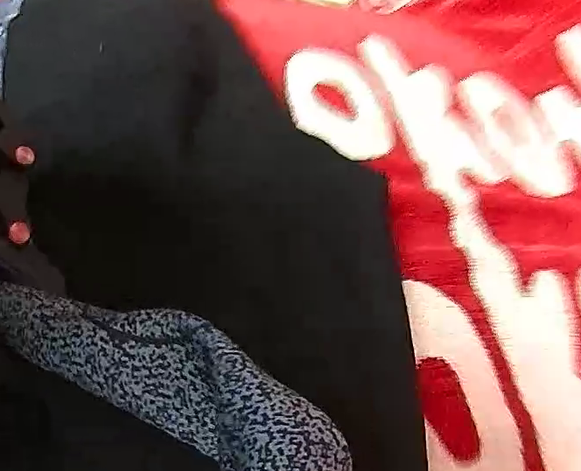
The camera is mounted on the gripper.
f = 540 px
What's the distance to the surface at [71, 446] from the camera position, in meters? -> 0.16 meters
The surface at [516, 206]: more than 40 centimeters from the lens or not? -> no
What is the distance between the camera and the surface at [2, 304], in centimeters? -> 17 centimeters
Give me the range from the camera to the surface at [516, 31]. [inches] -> 17 inches
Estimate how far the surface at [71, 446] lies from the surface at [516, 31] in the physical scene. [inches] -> 18 inches
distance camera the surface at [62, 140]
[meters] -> 0.24 meters
